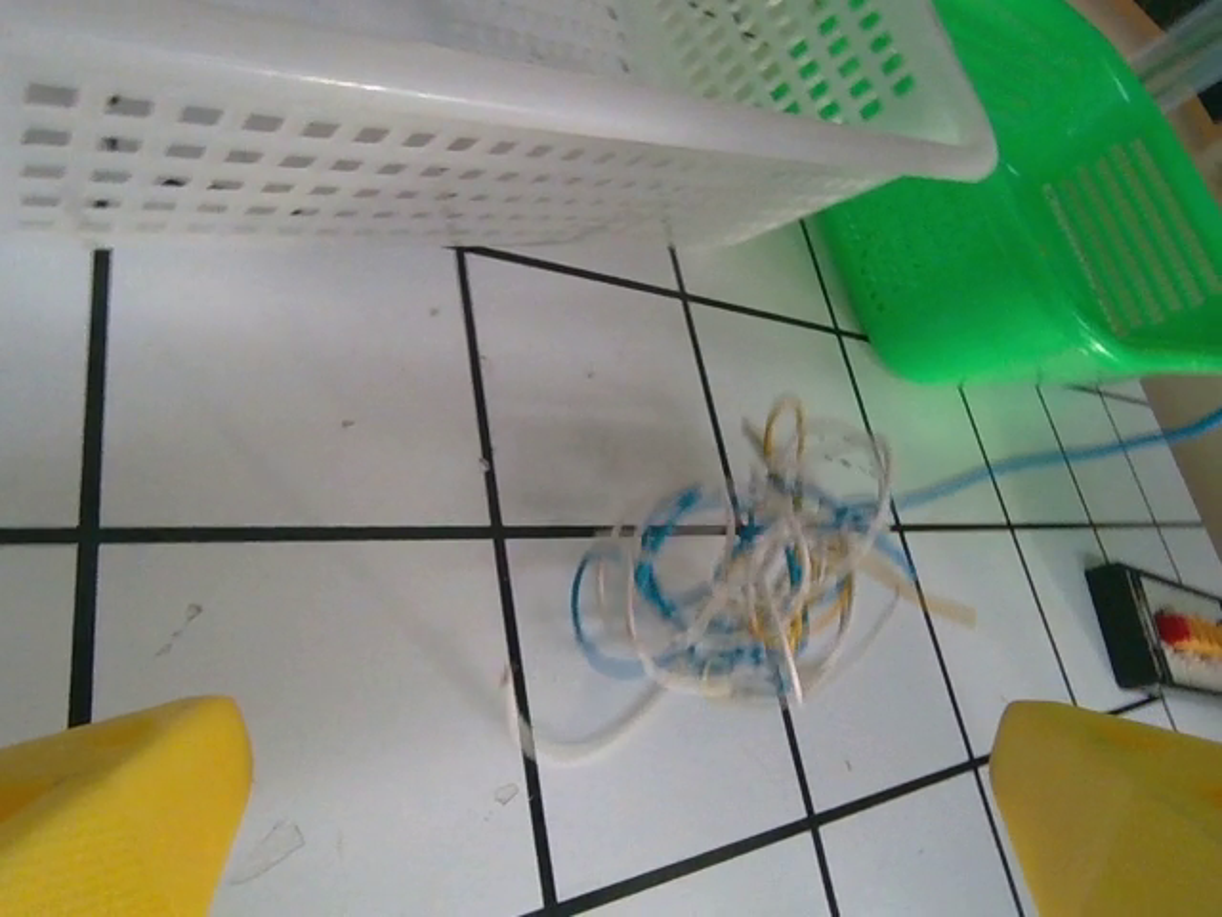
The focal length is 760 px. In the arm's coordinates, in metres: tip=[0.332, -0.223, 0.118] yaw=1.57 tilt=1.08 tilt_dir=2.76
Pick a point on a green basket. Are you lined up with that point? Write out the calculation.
Green basket: at (1041, 291)
Where the gripper would land, going straight down: (343, 796)
Gap right in the image ≈ 0.202 m
Gap up in the image ≈ 0.179 m
Image right, in the arm's axes = (cos(yaw), sin(yaw)) = (cos(1.57), sin(1.57)) = (0.001, 1.000)
Image up, in the arm's axes = (-sin(yaw), cos(yaw)) = (-1.000, 0.001)
Move = gap right × image right + gap up × image up = 0.202 × (0.001, 1.000) + 0.179 × (-1.000, 0.001) = (-0.179, 0.202) m
New position = tip + move = (0.332, -0.223) + (-0.179, 0.202) = (0.153, -0.021) m
Length of the move = √((-0.179)² + 0.202²) = 0.270 m
Lined up (within 0.02 m)? 0.270 ≥ 0.02, so no
